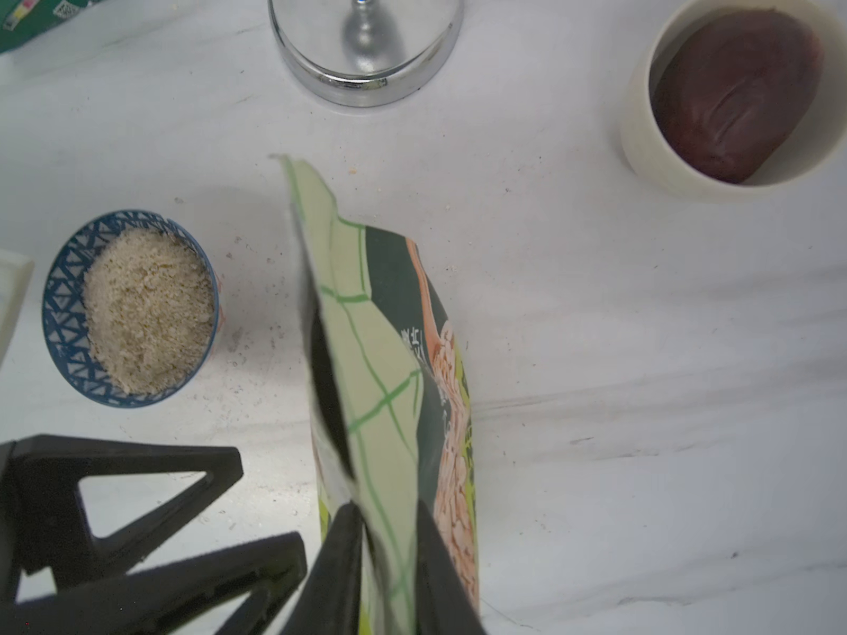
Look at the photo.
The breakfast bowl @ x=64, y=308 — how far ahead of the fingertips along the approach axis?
I'd say 5.7 in.

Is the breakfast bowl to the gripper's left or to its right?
Left, that's it.

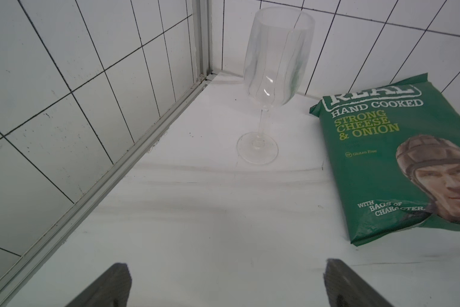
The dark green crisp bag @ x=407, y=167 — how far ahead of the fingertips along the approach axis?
I'd say 5.9 in.

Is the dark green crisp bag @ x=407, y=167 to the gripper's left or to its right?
Right, that's it.

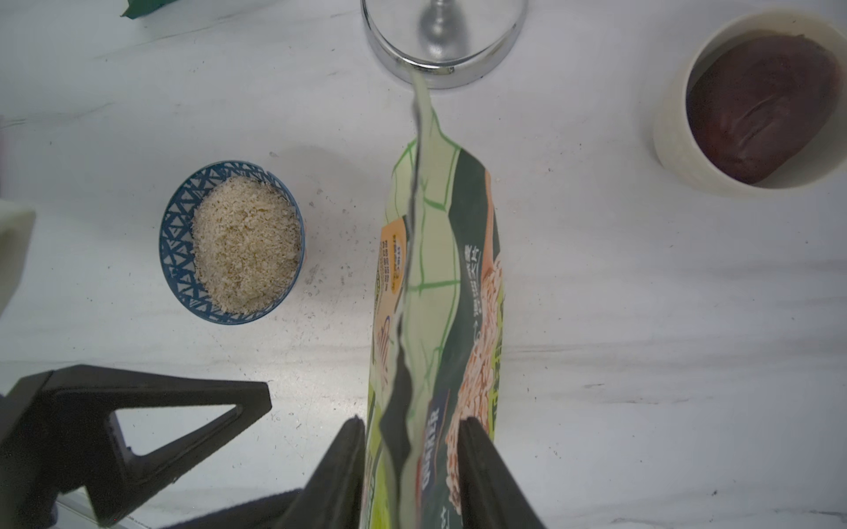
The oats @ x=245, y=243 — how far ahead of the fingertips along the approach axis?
I'd say 5.7 in.

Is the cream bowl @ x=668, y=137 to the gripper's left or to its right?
Right, that's it.

